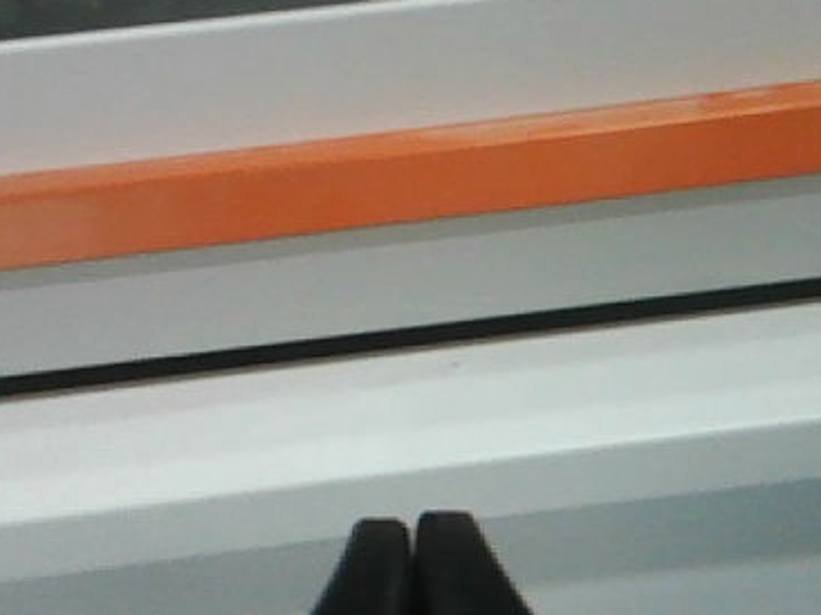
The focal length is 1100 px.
- range to the white ledge at pixel (395, 454) (m): 0.302
